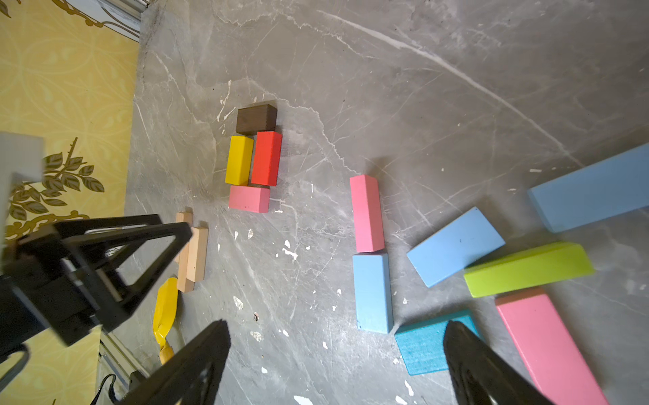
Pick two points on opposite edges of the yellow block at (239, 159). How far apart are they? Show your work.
True size ≈ 6.0 cm
Opposite edges: (236, 184), (243, 136)
Apparent size = sqrt((243 - 236)^2 + (184 - 136)^2) = 49 px
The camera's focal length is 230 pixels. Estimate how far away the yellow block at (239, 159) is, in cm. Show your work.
Distance from the camera = focal length * true size / apparent size = 230 * 6.0 / 49 = 28.2 cm
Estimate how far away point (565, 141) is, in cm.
14.9
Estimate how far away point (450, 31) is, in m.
0.19
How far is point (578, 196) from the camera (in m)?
0.13
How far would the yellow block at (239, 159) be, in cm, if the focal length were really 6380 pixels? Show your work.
Distance from the camera = focal length * true size / apparent size = 6380 * 6.0 / 49 = 781.2 cm
